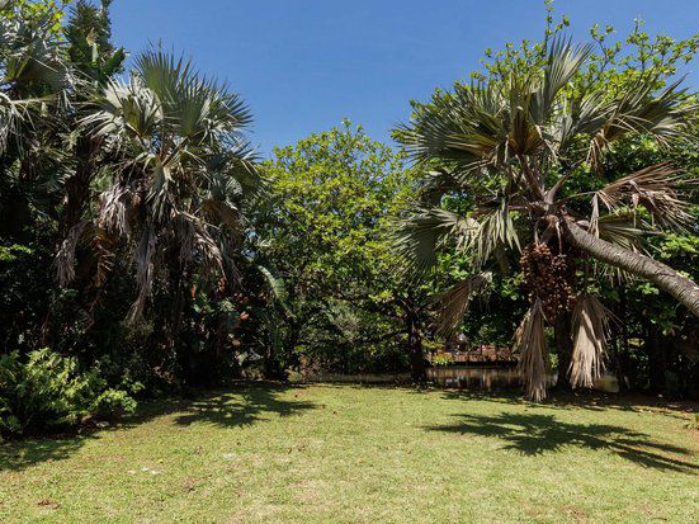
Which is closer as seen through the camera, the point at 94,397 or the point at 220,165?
the point at 94,397

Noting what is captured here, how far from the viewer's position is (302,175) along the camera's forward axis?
15.2 meters

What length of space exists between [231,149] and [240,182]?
33.2 inches

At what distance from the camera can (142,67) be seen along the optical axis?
7841 millimetres

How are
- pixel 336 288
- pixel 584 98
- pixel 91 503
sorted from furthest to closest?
pixel 336 288 > pixel 584 98 > pixel 91 503

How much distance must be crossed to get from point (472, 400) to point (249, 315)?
7.24 meters

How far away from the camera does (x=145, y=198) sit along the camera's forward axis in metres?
8.00

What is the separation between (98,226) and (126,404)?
3059 mm

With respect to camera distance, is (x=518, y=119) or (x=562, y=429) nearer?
(x=518, y=119)

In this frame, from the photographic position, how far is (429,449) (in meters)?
6.57

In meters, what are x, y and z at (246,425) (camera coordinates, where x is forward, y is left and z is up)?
(8.03, 1.83, -2.90)

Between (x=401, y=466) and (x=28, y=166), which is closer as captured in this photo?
(x=401, y=466)

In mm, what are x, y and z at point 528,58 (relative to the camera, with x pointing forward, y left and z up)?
(14012, -5652, 6432)

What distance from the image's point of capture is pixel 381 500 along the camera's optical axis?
14.7 ft

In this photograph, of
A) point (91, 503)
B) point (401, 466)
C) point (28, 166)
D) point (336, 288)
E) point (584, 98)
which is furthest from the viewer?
point (336, 288)

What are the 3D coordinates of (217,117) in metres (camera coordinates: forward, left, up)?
(8.38, 2.49, 2.73)

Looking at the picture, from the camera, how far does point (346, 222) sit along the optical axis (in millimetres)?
14862

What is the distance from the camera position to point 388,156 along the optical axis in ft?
52.5

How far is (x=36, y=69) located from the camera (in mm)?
7510

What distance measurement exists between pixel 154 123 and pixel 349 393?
9012 mm

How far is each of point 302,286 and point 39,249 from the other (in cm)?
842

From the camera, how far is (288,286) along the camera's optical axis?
15.9 metres

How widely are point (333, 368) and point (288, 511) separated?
1730cm
